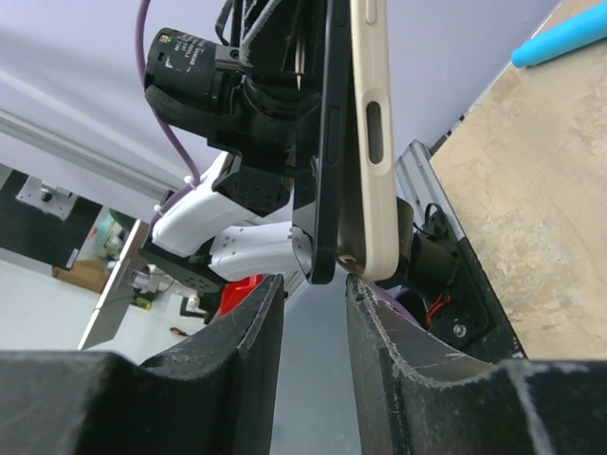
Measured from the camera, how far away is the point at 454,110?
664 millimetres

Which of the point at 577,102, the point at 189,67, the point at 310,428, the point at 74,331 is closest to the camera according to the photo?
the point at 189,67

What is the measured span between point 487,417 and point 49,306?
3.101m

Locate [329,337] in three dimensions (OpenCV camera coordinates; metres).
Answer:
(0.044, 0.187, 0.692)

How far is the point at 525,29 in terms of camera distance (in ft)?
1.911

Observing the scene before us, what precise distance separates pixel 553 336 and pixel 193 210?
362 millimetres

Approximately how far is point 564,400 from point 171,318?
3.225 meters

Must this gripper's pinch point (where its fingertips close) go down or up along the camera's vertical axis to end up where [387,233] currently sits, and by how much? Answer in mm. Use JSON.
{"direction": "up", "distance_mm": 26}

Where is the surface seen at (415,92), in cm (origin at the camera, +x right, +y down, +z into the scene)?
(17.9, -21.5, 65.2)

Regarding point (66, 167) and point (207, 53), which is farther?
point (66, 167)

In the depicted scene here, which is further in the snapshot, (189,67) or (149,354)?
(149,354)

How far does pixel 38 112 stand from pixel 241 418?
850mm

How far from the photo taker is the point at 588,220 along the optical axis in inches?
14.11

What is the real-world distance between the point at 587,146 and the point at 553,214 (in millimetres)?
74

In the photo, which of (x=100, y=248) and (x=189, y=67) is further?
(x=100, y=248)

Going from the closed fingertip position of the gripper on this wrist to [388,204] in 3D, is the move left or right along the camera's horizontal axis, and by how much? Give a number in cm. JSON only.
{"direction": "right", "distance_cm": 2.6}

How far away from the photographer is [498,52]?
0.604 m

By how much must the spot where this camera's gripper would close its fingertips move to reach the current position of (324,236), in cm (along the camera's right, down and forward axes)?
(0.5, -2.5, 0.1)

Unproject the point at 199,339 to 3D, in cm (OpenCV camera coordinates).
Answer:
(-2.2, 2.4, 8.7)

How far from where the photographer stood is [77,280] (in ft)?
9.248

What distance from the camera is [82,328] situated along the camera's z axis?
104.01 inches

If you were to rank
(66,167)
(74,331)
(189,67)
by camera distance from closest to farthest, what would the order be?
(189,67) → (66,167) → (74,331)

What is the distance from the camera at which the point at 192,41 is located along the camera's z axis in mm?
282

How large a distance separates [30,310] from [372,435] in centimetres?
304.0

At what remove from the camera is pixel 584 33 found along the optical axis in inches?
16.68

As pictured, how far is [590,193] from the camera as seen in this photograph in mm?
367

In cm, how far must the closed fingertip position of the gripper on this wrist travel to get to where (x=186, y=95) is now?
20.2
